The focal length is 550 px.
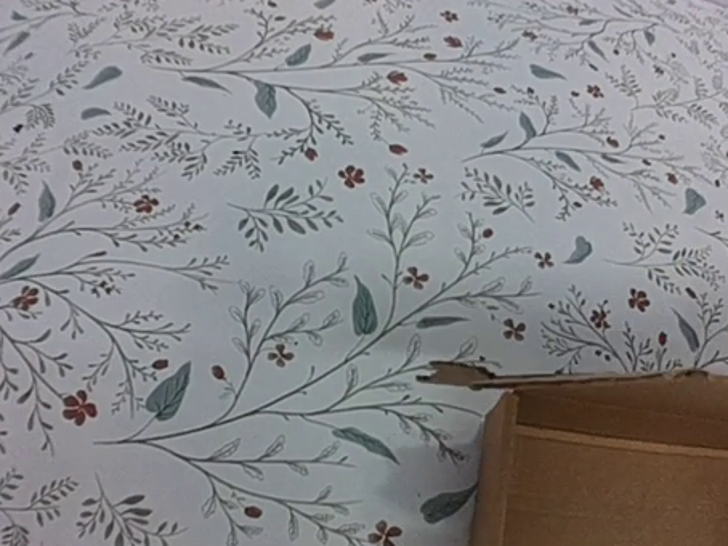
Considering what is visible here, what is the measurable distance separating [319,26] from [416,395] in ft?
1.00

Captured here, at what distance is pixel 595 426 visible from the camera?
24.5 cm

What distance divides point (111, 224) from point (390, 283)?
0.17m

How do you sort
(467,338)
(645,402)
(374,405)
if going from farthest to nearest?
1. (467,338)
2. (374,405)
3. (645,402)

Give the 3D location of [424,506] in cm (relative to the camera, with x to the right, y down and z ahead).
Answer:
(2.8, 11.2, 24.4)

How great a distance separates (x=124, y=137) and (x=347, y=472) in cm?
25.7

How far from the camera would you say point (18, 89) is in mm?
354

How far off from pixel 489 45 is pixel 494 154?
0.13 metres

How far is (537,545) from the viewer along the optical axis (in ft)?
0.77

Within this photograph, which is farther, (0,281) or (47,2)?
(47,2)

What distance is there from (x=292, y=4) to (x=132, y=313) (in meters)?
0.30

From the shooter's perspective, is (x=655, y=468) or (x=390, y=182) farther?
(x=390, y=182)

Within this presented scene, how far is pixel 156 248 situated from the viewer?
0.981 ft

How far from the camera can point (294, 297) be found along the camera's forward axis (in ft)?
0.96

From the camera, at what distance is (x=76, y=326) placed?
0.884 feet

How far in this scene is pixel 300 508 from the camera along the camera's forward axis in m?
0.24

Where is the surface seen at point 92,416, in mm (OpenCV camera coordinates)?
(-138, 70, 247)

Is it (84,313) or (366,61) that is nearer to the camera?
(84,313)

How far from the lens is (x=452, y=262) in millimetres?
315

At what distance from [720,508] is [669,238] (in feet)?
0.62

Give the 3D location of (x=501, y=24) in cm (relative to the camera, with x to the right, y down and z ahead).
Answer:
(12.0, -22.5, 44.9)

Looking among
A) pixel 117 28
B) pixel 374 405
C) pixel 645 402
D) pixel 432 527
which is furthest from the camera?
pixel 117 28

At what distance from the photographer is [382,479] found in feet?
0.82
